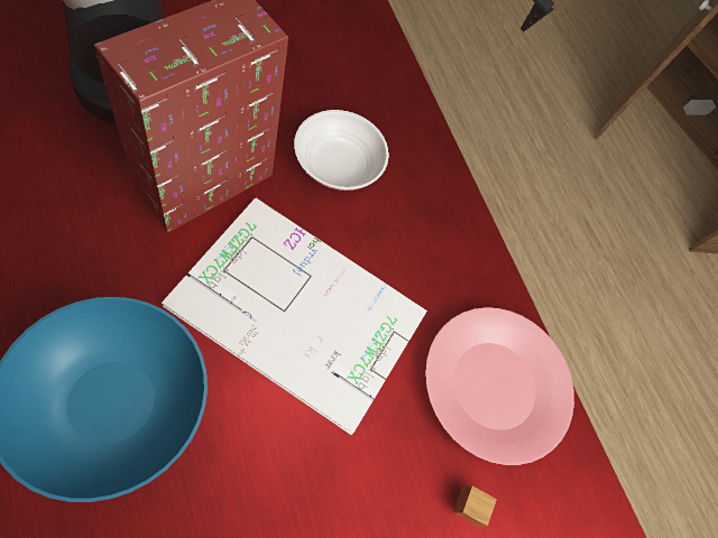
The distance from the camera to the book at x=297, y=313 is sixty-one centimetres.
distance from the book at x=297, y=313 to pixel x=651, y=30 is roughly two hundred twenty-three centimetres
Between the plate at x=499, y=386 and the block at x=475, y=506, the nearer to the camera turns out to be the block.
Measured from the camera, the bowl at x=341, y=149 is seventy-two centimetres away.
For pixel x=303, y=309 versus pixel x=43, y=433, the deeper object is pixel x=303, y=309.
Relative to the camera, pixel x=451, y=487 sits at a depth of fifty-eight centimetres.
